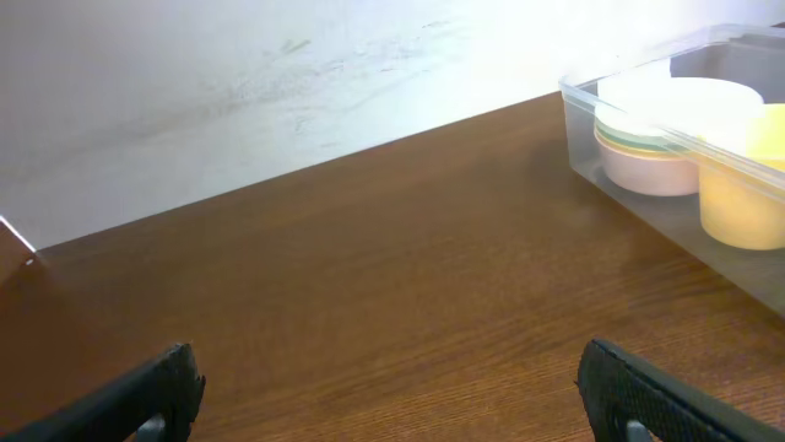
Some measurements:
Report the horizontal and vertical correction that brings the gripper in line with the container seen at [675, 106].
25.7 cm to the right, then 0.8 cm up
Tell me how much farther the gripper must advance to line up with the container seen at [675, 106].
about 30.2 cm
